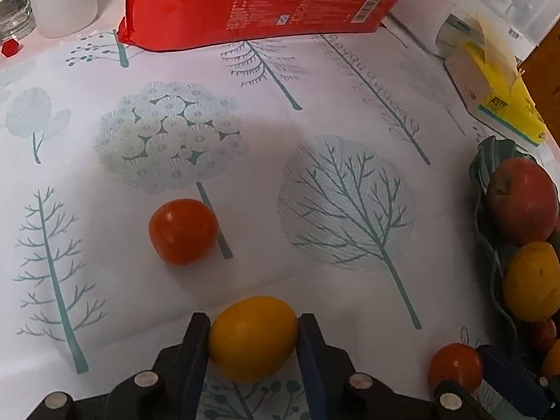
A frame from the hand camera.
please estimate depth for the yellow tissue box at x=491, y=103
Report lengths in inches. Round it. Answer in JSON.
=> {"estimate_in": 9}
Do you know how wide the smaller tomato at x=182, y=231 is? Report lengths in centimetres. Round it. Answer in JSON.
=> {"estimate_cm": 3}
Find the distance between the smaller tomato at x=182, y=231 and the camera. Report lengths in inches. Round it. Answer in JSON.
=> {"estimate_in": 5}
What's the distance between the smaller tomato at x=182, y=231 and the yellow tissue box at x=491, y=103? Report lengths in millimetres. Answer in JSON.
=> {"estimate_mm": 333}
